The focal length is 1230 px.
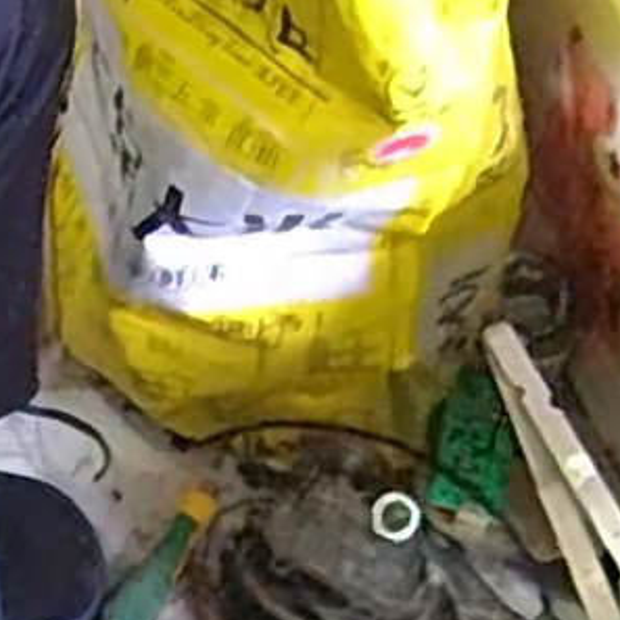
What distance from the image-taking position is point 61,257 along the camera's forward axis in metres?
0.638

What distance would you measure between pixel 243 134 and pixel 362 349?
0.176 m

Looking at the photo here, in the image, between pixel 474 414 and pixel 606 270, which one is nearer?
pixel 606 270

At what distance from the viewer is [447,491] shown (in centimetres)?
66.1

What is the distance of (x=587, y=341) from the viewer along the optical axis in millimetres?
726

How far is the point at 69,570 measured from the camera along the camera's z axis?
0.687m

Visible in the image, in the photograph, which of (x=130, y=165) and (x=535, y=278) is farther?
(x=535, y=278)

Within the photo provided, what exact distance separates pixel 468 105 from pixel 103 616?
38.0 cm

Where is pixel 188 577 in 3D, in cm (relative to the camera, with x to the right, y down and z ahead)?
(-6.8, 14.9, 69.7)

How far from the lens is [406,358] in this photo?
62.8cm

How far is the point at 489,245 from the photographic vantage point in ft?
1.976

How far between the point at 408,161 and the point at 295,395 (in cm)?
26.9

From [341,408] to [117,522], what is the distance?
147mm

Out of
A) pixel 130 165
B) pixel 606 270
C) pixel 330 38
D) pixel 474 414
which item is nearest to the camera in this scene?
pixel 330 38

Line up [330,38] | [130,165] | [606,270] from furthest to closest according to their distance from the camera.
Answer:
1. [606,270]
2. [130,165]
3. [330,38]

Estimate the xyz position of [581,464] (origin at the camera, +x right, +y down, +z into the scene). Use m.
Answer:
(0.133, 0.075, 0.631)

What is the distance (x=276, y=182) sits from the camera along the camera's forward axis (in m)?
0.474

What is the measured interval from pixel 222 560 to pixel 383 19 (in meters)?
0.397

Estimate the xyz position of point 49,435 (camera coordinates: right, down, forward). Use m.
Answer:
(-0.159, 0.076, 0.745)

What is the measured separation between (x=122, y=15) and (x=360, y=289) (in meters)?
0.181

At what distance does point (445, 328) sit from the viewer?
0.638 meters

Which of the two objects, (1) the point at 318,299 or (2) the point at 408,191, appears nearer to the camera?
(2) the point at 408,191

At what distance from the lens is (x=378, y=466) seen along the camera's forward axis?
2.253 ft
